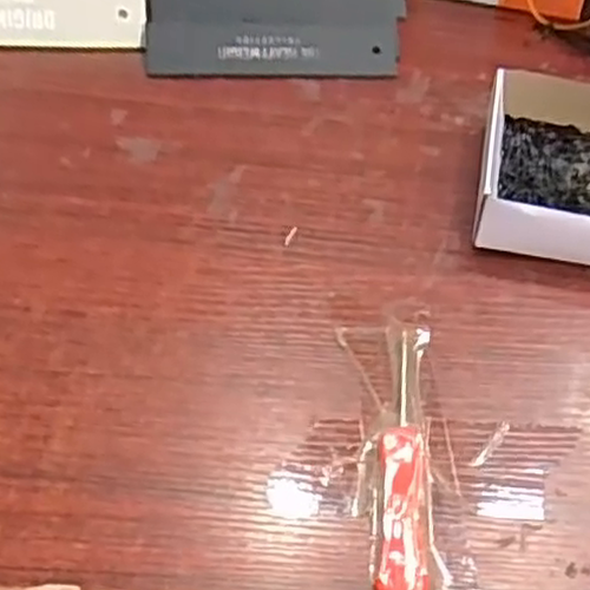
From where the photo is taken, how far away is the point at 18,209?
373mm

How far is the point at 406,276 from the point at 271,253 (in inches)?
2.27

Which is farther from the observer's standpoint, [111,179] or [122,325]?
[111,179]

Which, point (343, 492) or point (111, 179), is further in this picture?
point (111, 179)

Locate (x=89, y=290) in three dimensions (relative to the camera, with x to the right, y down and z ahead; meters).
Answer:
(-0.080, 0.000, 0.341)

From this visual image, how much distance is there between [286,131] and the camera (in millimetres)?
417

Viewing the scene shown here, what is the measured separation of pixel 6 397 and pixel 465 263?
7.43 inches

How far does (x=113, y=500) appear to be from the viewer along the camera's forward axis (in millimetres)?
275

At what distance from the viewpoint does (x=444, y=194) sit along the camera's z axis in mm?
382

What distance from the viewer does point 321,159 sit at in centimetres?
39.9

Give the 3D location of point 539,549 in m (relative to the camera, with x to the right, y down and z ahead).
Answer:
(0.081, 0.084, 0.258)

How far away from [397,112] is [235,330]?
0.163 meters

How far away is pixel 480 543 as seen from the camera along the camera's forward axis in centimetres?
25.9

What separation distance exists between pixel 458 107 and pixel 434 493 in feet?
0.754

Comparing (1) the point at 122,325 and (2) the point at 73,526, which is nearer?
(2) the point at 73,526

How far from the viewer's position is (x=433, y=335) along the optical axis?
1.059 feet

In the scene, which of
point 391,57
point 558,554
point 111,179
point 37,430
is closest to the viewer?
point 558,554

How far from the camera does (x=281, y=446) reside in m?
0.287

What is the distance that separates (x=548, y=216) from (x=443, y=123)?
101mm

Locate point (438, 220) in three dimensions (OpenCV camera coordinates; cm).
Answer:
(6.5, -3.3, 37.0)

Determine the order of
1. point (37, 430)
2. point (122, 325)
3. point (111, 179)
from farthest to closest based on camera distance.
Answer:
1. point (111, 179)
2. point (122, 325)
3. point (37, 430)

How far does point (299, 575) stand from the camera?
25.4 cm

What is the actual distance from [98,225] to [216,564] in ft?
0.550
